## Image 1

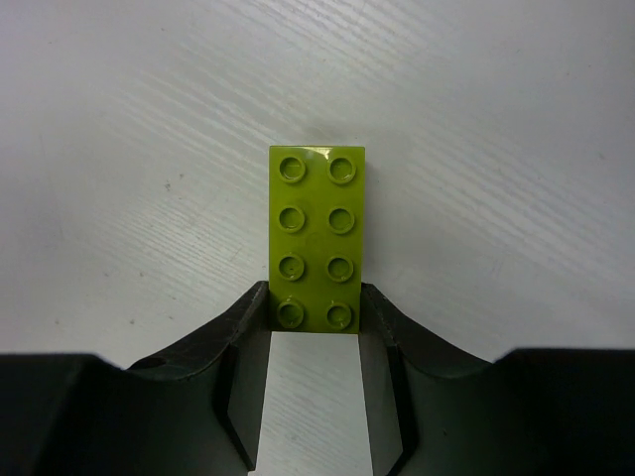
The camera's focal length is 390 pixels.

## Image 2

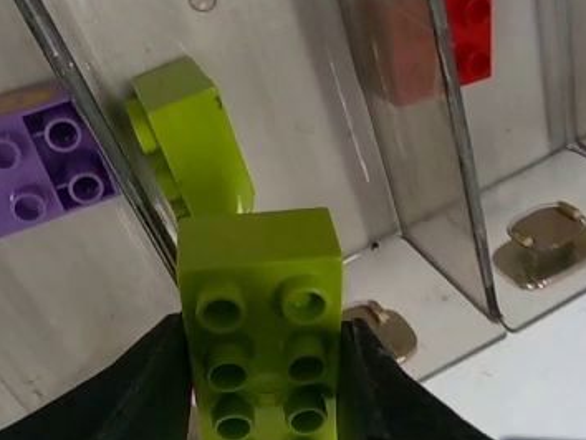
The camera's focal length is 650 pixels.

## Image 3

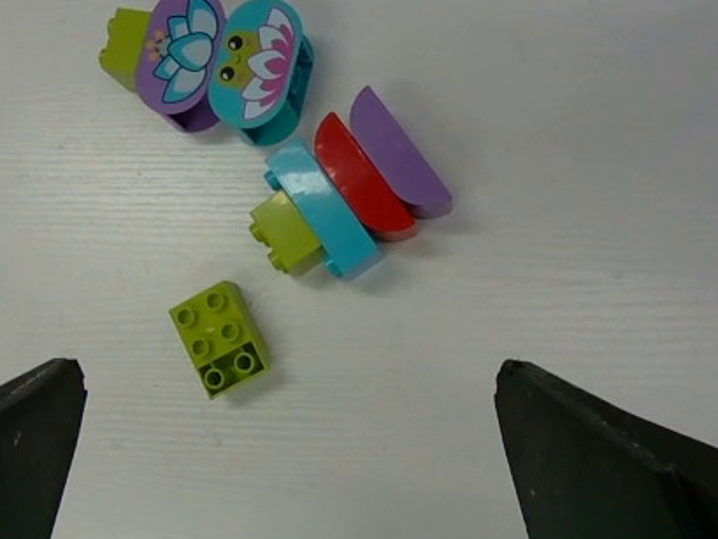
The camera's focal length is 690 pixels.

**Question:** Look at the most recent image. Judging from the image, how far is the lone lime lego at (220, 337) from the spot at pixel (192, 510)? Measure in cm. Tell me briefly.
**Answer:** approx 8.7 cm

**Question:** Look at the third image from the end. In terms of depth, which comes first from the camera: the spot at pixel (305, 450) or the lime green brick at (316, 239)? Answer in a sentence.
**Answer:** The lime green brick at (316, 239) is closest.

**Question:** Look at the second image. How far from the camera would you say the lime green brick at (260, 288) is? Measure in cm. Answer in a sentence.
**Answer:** The camera is 12.7 cm from the lime green brick at (260, 288).

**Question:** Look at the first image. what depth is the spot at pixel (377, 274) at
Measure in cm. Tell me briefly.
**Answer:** Somewhere near 16.2 cm.

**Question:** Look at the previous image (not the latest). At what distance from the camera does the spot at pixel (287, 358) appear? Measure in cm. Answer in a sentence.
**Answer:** The spot at pixel (287, 358) sits about 13.4 cm away.

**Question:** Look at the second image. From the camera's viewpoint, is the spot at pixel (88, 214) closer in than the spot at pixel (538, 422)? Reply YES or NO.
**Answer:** YES.

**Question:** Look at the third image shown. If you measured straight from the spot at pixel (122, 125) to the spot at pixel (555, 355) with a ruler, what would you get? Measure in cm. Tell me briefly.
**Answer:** About 24.1 cm apart.

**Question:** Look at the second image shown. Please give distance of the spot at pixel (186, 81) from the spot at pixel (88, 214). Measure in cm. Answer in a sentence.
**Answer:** It comes to 5.7 cm.

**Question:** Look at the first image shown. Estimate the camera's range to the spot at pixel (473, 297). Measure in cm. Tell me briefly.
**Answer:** About 15.9 cm.

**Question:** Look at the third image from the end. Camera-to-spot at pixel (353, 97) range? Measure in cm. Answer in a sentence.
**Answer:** It's roughly 14.6 cm from the lens.

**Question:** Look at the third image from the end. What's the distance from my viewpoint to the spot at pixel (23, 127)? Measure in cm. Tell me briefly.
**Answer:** Depth: 16.5 cm.

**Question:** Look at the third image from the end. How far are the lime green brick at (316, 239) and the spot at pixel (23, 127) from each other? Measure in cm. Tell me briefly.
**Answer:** Somewhere around 13.9 cm.

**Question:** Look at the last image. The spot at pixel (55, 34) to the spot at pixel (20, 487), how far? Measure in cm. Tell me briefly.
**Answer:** Approximately 31.9 cm.

